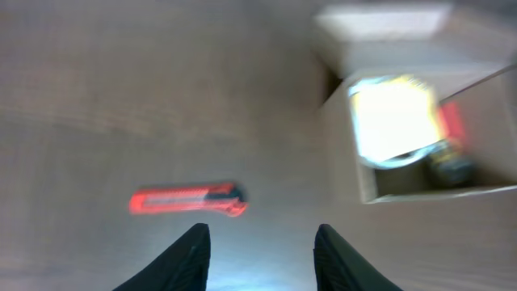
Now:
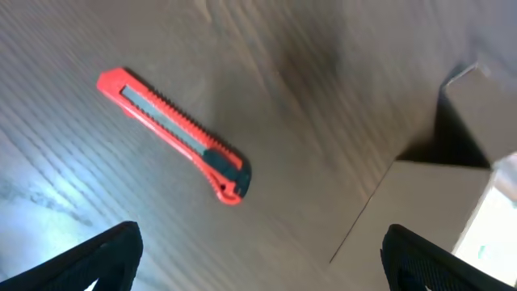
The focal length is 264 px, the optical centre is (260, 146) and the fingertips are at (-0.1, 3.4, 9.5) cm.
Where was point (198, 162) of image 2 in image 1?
[205, 207]
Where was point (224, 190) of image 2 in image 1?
[231, 209]
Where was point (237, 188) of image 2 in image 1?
[241, 198]
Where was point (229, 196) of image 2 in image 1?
[238, 208]
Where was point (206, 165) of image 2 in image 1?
[211, 204]
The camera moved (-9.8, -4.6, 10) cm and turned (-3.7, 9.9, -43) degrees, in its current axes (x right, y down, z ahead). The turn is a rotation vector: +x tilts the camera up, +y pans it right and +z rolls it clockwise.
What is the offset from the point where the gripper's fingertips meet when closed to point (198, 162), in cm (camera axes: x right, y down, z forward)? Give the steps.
Same point in image 1: (205, 207)
Lens distortion: small
Without the rotation = (205, 207) rotated by (3.7, -9.9, 43) degrees = (137, 120)
Disparity in x = 137 - 198 = -61 px
Pixels from centre = 137 - 260 = -123 px
Depth = (focal length × move right - pixels from centre × move ahead) / disparity = (264 × (-9.8) - (-123) × 10) / (-61) = (-2587.2 - (-1230)) / (-61) = -1357.2 / (-61) = 22.2 cm
Right of the camera = (x - centre x) × depth / focal length = (198 - 260) × 22.2 / 264 = -5.2 cm
Down from the camera = (y - centre y) × depth / focal length = (162 - 146) × 22.2 / 264 = 1.3 cm
From the fingertips = (right, down, depth) - fingertips = (-5.2, 1.3, 22.2) - (-0.1, 3.4, 9.5) = (-5.1, -2.1, 12.7) cm
Would the fingertips close on that exact spot? no
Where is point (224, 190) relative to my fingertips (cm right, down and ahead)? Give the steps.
Same point in image 1: (231, 209)
Lens distortion: small
Without the rotation = (231, 209) rotated by (3.7, -9.9, 43) degrees = (157, 141)
Disparity in x = 157 - 224 = -67 px
Pixels from centre = 157 - 260 = -103 px
Depth = (focal length × move right - pixels from centre × move ahead) / disparity = (264 × (-9.8) - (-103) × 10) / (-67) = (-2587.2 - (-1030)) / (-67) = -1557.2 / (-67) = 23.2 cm
Right of the camera = (x - centre x) × depth / focal length = (224 - 260) × 23.2 / 264 = -3.2 cm
Down from the camera = (y - centre y) × depth / focal length = (190 - 146) × 23.2 / 264 = 3.9 cm
From the fingertips = (right, down, depth) - fingertips = (-3.2, 3.9, 23.2) - (-0.1, 3.4, 9.5) = (-3.1, 0.5, 13.7) cm
Would the fingertips close on that exact spot? no
